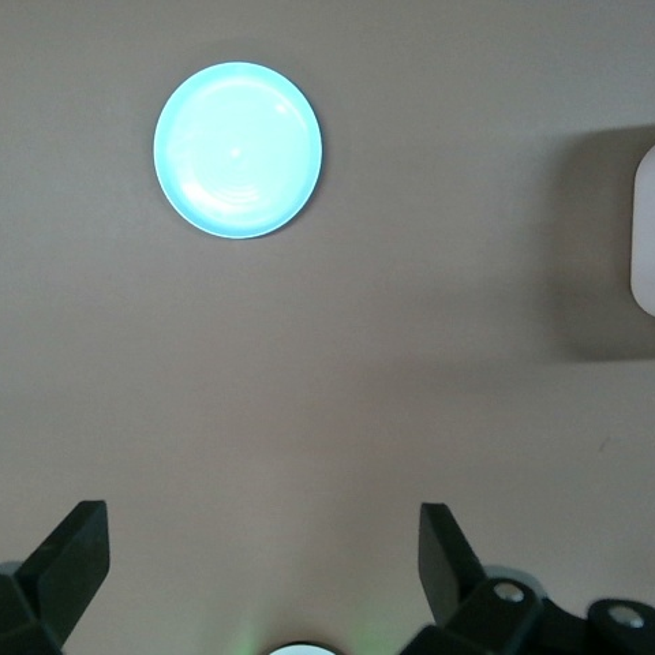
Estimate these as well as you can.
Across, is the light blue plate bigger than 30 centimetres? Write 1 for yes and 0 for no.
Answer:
0
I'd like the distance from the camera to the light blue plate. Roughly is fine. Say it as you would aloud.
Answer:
Fifty-nine centimetres.
